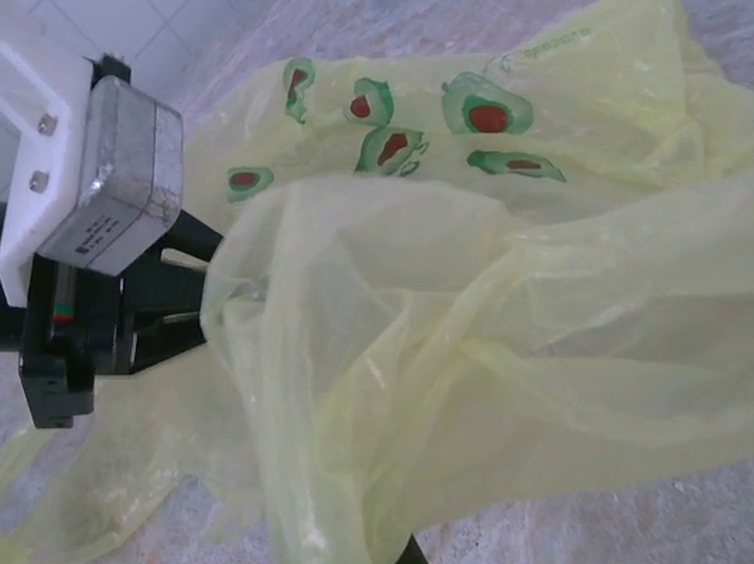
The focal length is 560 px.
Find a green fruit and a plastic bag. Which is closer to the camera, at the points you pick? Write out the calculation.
Green fruit: at (490, 161), depth: about 31.2 cm
Plastic bag: at (546, 349), depth: about 23.3 cm
Compare the depths: 23.3 < 31.2
Closer: plastic bag
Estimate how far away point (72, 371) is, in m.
0.18
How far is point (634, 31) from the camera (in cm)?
27.2
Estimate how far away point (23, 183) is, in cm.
14.7
